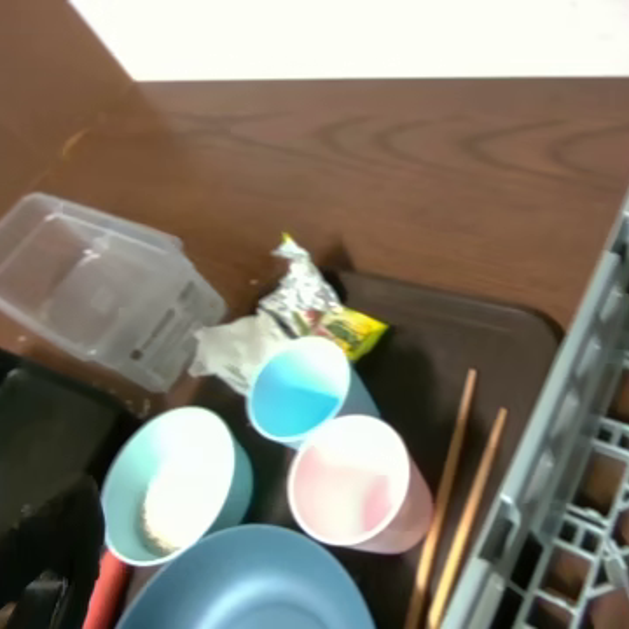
how much do we shift the wrist sideways to center the fingers on the blue cup at (306, 387)
[A] 0.065 m right [B] 0.065 m left
[B]
gap between jaw tips and the bowl at (255, 579)?
[A] 0.206 m [B] 0.346 m
[B]
Please report the distance between the lens and the blue cup at (306, 387).
[A] 0.419 m [B] 0.202 m [C] 0.291 m
[A]
